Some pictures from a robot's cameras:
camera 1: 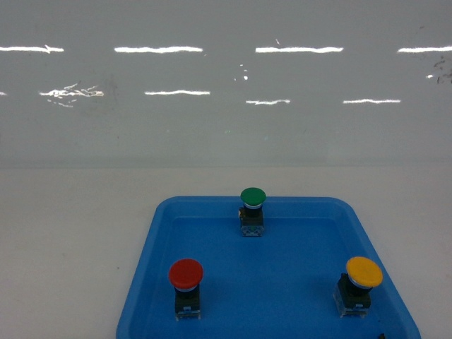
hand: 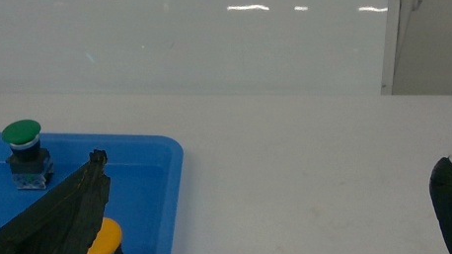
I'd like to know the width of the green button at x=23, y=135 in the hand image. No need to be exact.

0.04 m

